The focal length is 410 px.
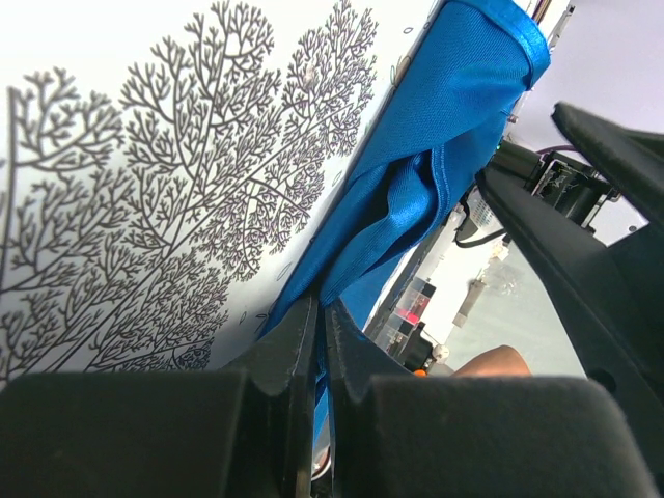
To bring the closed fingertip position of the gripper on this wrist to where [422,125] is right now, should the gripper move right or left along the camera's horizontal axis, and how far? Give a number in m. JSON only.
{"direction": "right", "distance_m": 0.032}

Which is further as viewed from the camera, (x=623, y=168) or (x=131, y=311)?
(x=623, y=168)

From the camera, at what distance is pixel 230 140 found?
7.3 cm

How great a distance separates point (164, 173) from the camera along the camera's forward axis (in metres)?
0.063

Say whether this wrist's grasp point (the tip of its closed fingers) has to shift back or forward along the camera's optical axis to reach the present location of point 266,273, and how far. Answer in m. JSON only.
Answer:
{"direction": "back", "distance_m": 0.034}

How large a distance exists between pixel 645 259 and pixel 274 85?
163 millimetres

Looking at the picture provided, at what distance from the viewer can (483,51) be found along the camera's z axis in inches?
4.91

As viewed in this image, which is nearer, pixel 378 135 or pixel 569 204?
pixel 378 135

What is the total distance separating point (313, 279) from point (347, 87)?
62 millimetres

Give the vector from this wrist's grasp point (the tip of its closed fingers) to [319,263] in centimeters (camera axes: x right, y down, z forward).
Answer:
(0.0, -1.5, -1.7)

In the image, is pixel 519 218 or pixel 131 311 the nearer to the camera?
pixel 131 311

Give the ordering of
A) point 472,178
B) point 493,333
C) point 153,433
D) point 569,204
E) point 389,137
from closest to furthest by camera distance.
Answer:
point 153,433
point 389,137
point 472,178
point 569,204
point 493,333

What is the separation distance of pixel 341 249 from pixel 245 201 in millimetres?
57

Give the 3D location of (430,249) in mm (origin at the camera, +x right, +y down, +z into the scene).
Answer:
(140, -4, 537)

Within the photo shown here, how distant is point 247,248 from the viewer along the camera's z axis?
0.322 feet

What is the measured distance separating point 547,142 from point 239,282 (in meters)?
0.853

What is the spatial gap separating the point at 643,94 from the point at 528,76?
0.676 meters

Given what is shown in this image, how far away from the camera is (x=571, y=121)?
0.119 metres

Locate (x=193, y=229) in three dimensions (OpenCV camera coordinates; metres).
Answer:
(-0.024, -0.004, 0.076)

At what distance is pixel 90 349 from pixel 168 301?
0.017 metres

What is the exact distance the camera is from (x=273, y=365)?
0.081 metres

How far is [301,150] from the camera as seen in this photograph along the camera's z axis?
9.7 cm

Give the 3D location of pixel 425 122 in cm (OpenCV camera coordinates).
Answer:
(3.1, -4.0, 12.4)

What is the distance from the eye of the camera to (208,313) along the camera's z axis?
0.318ft

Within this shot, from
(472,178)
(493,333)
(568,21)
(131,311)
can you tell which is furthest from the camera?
(493,333)

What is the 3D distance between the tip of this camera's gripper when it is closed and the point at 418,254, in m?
0.314

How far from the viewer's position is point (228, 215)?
0.084 m
